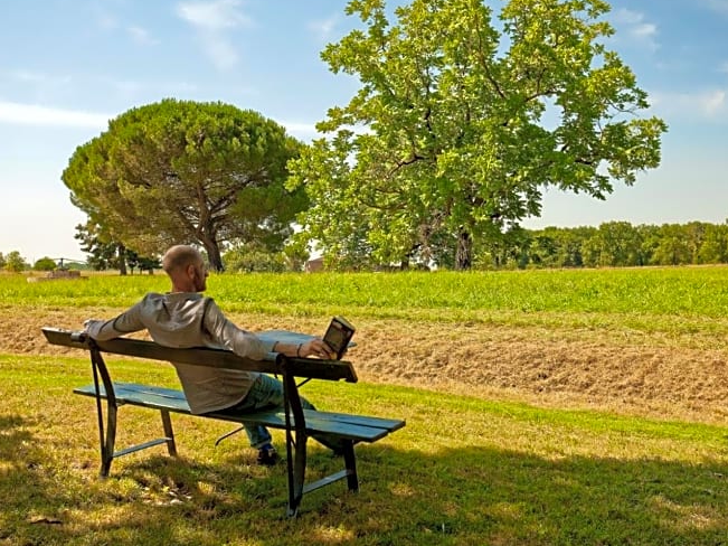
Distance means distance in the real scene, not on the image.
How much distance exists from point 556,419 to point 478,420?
3.25 ft

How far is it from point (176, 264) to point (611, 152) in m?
22.4

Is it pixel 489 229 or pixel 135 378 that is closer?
pixel 135 378

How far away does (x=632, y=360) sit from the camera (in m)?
9.99

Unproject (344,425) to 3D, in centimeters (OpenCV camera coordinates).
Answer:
(-11, 90, 416)

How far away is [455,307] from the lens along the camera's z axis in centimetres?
1391

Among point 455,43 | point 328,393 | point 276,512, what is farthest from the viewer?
point 455,43

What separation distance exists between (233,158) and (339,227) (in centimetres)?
1304

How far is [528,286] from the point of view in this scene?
594 inches

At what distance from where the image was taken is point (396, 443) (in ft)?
18.8

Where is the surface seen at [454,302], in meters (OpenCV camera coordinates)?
(1.85, 0.60, 14.13)

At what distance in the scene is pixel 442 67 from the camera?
84.1 feet

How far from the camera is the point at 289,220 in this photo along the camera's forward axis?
39.5 m

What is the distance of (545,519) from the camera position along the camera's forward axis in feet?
13.3

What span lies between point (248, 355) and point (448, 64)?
74.6ft

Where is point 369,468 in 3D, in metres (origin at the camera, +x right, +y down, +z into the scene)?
(0.04, 1.38, 4.98)

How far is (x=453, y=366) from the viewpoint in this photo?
34.5ft

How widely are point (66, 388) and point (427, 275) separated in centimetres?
1102

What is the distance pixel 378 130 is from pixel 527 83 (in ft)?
18.5

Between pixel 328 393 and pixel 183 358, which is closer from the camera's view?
pixel 183 358

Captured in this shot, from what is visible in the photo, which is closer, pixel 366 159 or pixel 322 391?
pixel 322 391

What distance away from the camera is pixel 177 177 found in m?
37.9

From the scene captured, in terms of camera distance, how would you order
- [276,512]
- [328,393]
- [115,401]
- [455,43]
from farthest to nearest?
[455,43] → [328,393] → [115,401] → [276,512]
